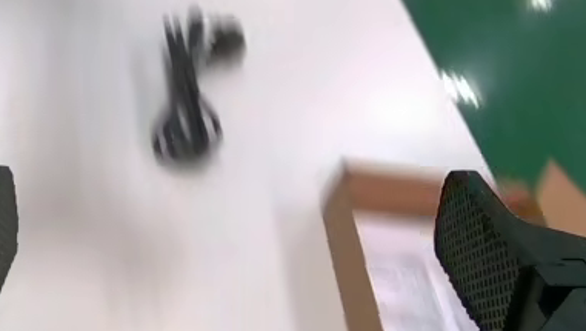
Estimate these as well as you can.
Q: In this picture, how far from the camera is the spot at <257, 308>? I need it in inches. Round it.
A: 19 in
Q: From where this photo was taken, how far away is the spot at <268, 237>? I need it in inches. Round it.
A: 21 in
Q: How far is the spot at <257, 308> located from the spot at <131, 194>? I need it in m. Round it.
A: 0.14 m
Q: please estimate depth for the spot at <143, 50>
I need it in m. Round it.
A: 0.65 m
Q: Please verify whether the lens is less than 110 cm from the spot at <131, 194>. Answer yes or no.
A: Yes
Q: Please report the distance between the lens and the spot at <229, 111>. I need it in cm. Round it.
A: 62 cm
